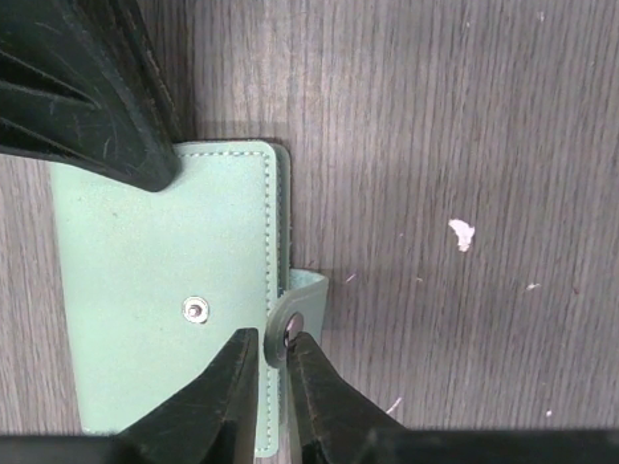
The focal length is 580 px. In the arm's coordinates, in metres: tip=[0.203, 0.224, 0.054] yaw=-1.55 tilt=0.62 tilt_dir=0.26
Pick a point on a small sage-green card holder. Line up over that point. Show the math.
Small sage-green card holder: at (176, 273)
Spot straight below the gripper: (286, 306)
Offset right in the picture ~ -0.036 m
Offset up in the picture ~ 0.009 m
Picture right, in the arm's axes = (cos(yaw), sin(yaw)) = (cos(-1.55), sin(-1.55)) = (0.021, -1.000)
Picture up, in the arm's axes = (-sin(yaw), cos(yaw)) = (1.000, 0.021)
Move = offset right * picture right + offset up * picture up = -0.036 * (0.021, -1.000) + 0.009 * (1.000, 0.021) = (0.008, 0.036) m
Target = tip + move = (0.203, 0.224) + (0.008, 0.036) = (0.211, 0.260) m
Distance to move = sqrt(0.008**2 + 0.036**2) = 0.037 m
Lined up already (within 0.02 m)? 0.037 >= 0.02, so no
